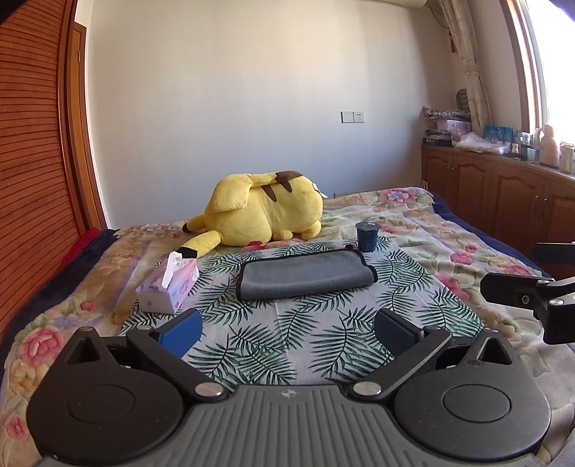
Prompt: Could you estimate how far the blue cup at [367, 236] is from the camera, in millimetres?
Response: 673 millimetres

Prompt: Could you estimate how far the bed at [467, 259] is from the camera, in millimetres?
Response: 633 millimetres

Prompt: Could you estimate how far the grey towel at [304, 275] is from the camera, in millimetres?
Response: 581 millimetres

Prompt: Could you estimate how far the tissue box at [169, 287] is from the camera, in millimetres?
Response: 486 millimetres

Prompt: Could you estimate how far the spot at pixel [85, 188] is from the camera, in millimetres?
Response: 1421 millimetres

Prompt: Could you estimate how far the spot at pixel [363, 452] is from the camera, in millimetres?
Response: 39 millimetres

